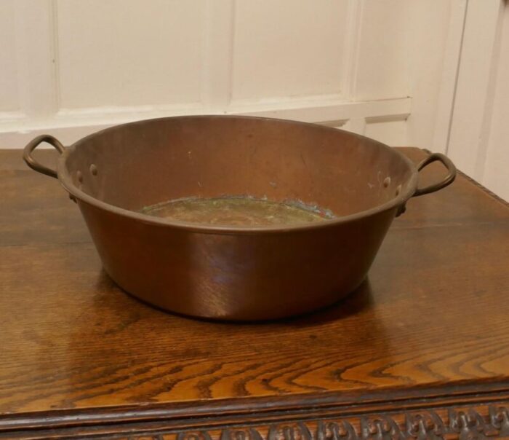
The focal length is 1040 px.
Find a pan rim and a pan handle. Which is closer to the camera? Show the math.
Pan rim: pixel (226, 228), depth ≈ 103.0 cm
Pan handle: pixel (34, 146), depth ≈ 124.0 cm
Comparison: 103.0 < 124.0
Answer: pan rim
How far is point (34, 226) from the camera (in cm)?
134.5
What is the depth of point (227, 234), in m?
1.03
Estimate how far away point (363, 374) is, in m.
1.06
